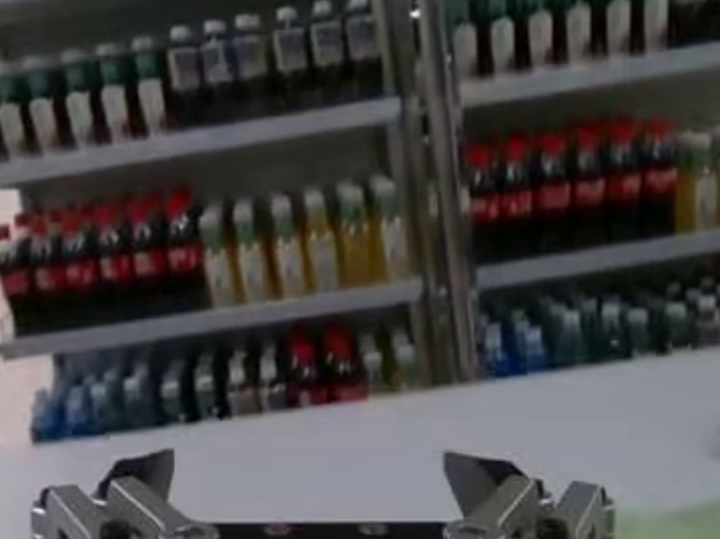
> What's the camera's distance to the spot at pixel (706, 263) in feet?
5.4 feet
> What depth does the camera see the spot at pixel (404, 29) at in feet?
4.1 feet
> the camera and the spot at pixel (73, 207) less than 2 feet apart? True or false?
false
> the depth at the spot at pixel (357, 111) in feet?
4.2 feet
> How far is the spot at pixel (468, 351) from me, looking through this camera in feet?
4.3 feet
